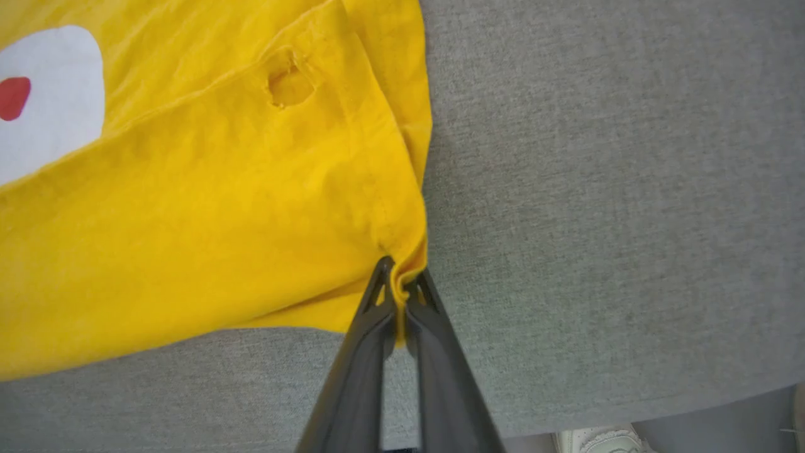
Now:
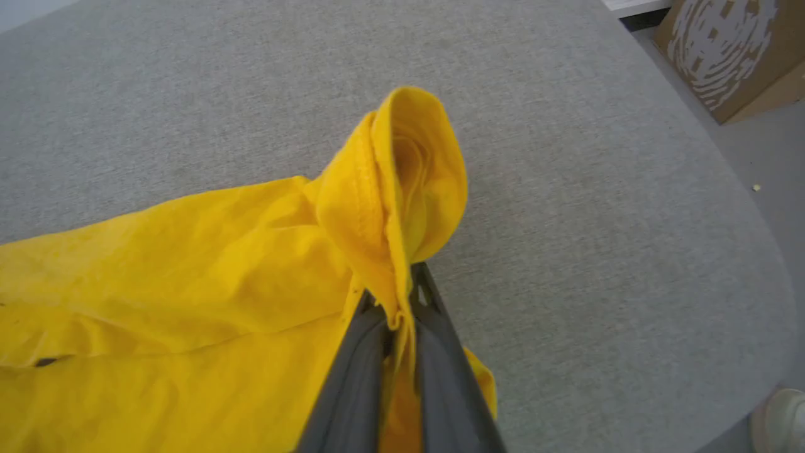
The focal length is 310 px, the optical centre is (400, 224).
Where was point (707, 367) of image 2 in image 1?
out of view
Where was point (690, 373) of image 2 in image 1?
out of view
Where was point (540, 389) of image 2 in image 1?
[714, 266]
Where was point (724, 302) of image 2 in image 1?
out of view
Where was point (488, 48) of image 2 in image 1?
out of view
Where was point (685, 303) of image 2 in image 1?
out of view
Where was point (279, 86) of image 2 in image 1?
out of view
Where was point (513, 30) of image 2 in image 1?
out of view
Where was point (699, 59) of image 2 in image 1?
out of view
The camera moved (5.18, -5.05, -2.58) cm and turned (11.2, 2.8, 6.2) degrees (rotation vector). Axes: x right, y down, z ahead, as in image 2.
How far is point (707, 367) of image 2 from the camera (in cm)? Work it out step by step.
Match in image 1: out of view, so can't triangulate
Depth by eye ≈ 13.7 cm
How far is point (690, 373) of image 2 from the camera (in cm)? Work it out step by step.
Match in image 1: out of view, so can't triangulate
Depth by eye ≈ 13.8 cm
